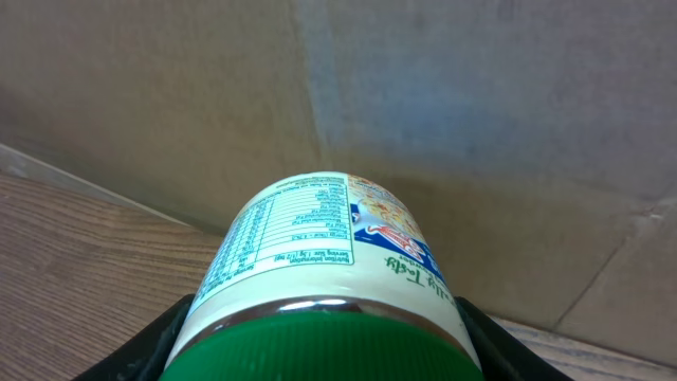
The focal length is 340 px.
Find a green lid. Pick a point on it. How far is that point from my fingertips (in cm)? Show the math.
Where the fingertips would meet: at (334, 315), depth ≈ 9.5 cm
Green lid: at (302, 345), depth ≈ 5.7 cm
Forward = object depth − fingertip depth = 5.7 − 9.5 = -3.8 cm
Right of the fingertips ≈ -0.5 cm
Down from the fingertips ≈ -0.9 cm
Distance = √(forward² + right² + down²) = √((-3.8)² + (-0.5)² + (-0.9)²) = 3.9 cm
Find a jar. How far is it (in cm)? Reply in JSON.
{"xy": [323, 305], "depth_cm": 6.3}
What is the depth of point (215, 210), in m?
0.291
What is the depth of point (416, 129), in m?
0.155
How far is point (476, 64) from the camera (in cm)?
12.4
